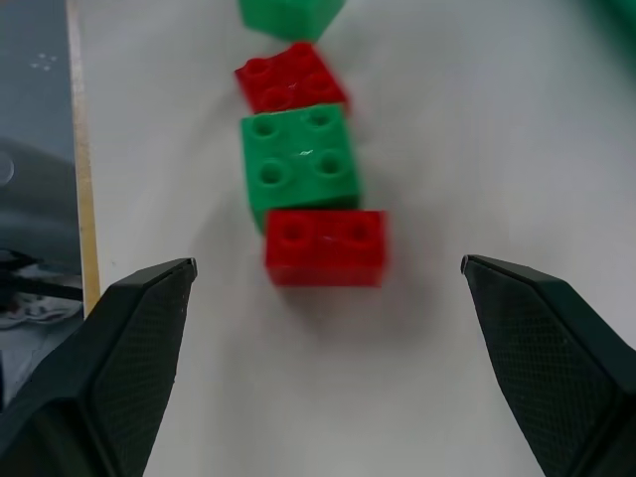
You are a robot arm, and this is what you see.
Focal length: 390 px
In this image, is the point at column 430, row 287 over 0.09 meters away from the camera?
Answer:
Yes
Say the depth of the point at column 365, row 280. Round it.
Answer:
0.12 meters
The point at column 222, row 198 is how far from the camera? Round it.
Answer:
0.14 meters
